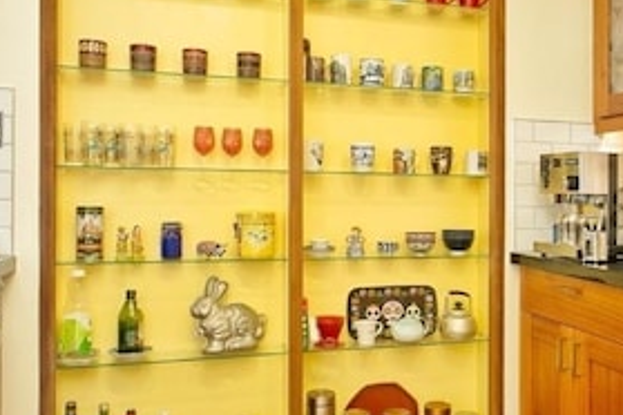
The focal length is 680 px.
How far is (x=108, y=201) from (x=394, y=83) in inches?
45.3

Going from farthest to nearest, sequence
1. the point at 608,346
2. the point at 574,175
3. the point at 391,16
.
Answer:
the point at 391,16, the point at 574,175, the point at 608,346

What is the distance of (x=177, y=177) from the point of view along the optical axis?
2.65m

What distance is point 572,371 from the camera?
7.14 ft

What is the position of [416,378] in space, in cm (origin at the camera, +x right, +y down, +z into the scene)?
(45, 71, 279)

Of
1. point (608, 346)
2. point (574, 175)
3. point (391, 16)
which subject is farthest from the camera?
point (391, 16)

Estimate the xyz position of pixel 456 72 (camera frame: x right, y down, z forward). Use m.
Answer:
(0.61, -0.56, 2.75)

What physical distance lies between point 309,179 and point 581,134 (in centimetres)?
112

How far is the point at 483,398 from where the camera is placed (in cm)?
275

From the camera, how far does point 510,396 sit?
102 inches

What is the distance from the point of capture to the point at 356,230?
2740 mm

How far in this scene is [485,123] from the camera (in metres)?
2.74

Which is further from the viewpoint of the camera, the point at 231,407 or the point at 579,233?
the point at 231,407

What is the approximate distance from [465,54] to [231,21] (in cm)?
97

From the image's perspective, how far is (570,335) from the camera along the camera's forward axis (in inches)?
86.4

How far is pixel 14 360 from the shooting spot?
7.64ft

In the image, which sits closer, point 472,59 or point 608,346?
point 608,346

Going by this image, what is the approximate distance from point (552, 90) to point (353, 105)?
80 centimetres

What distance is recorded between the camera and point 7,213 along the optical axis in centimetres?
232

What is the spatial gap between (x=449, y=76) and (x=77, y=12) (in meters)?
1.41

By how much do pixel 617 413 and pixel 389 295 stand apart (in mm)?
1063

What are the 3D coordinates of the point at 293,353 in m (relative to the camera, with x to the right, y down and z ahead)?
(-0.05, 0.53, 2.52)
